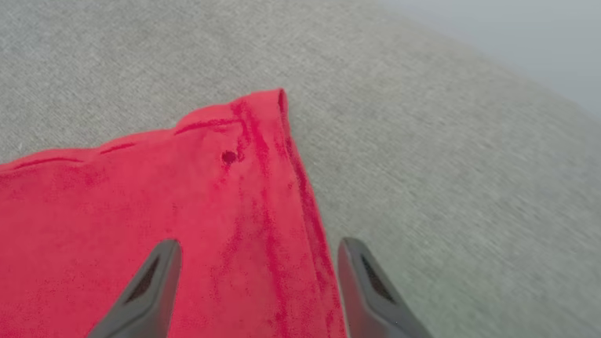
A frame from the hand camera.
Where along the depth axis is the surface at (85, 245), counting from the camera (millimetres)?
Around 162 millimeters.
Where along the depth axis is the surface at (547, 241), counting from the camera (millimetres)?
Around 188 millimeters.
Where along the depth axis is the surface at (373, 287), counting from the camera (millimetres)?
Around 89 millimeters.
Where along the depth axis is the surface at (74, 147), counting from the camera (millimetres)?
Around 189 millimeters.
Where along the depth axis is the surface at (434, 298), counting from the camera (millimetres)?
Around 172 millimeters.
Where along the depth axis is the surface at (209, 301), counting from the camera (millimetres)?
Around 159 millimeters.
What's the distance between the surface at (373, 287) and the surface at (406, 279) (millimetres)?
Around 92 millimeters.
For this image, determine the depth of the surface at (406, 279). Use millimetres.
Around 173 millimeters.
